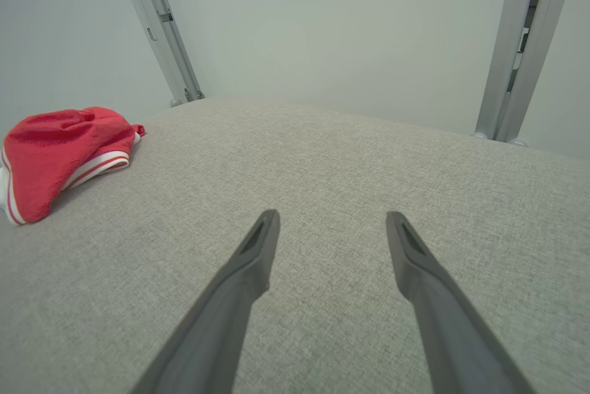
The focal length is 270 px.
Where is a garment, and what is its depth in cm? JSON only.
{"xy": [54, 148], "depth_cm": 25.5}
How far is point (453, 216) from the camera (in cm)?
17.6
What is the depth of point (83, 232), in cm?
21.9
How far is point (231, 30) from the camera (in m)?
0.754
